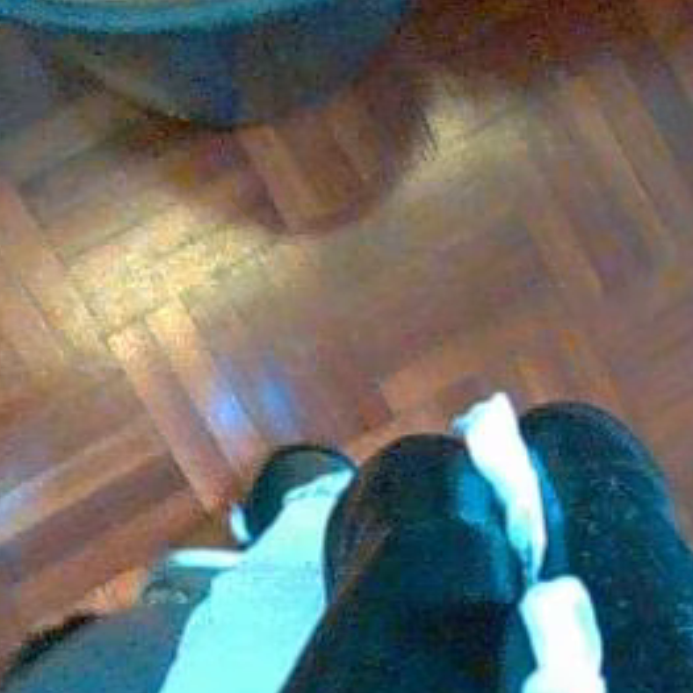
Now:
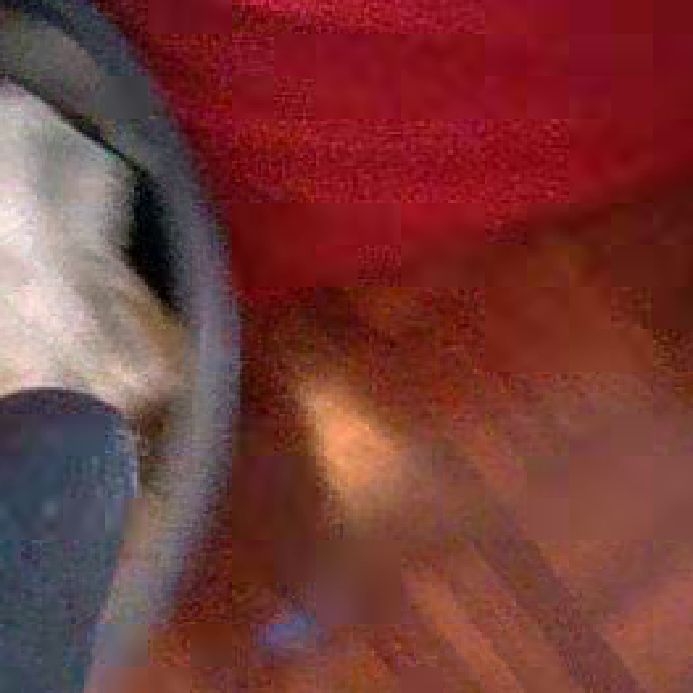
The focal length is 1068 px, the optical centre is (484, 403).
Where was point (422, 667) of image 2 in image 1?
[560, 156]
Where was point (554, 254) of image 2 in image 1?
out of view
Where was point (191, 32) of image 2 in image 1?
out of view
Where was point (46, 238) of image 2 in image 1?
out of view
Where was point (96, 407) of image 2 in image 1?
on the gripper
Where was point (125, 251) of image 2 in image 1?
out of view
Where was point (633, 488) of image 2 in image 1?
out of view
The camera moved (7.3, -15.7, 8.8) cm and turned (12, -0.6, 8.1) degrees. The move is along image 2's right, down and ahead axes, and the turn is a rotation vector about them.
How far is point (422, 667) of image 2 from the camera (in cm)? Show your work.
Match in image 1: (560, 156)
Lens distortion: small
Corrected for the turn = (560, 156) rotated by (-12, 0.6, -8.1) degrees = (550, 374)
Disparity in y = 374 - 667 = -293 px
Pixels from centre = 374 - 403 = -29 px
Depth = (focal length * move down - pixels from centre * move ahead) / disparity = (1068 * (-15.7) - (-29) * 8.8) / (-293) = (-16767.6 - (-255.2)) / (-293) = -16512.4 / (-293) = 56.4 cm
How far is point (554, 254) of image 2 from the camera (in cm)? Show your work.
Match in image 1: out of view, so can't triangulate
Depth by eye ≈ 59.1 cm
